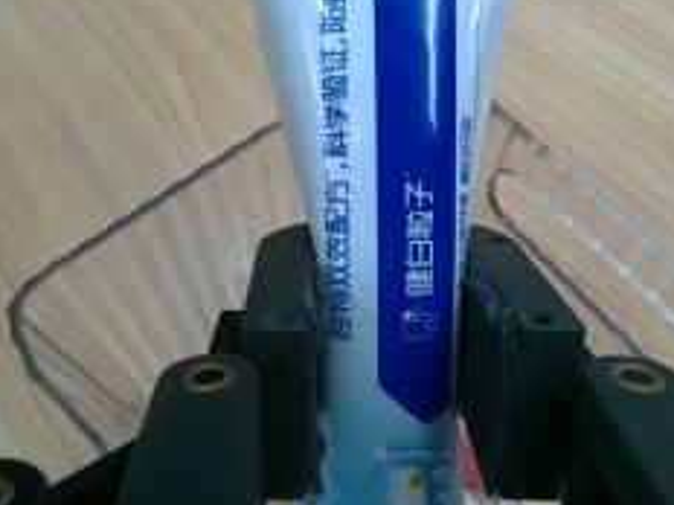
(1) Roughly how much farther back than the point at [591, 410] is the point at [193, 297]? (Unit: cm) Number only.
Solution: 15.5
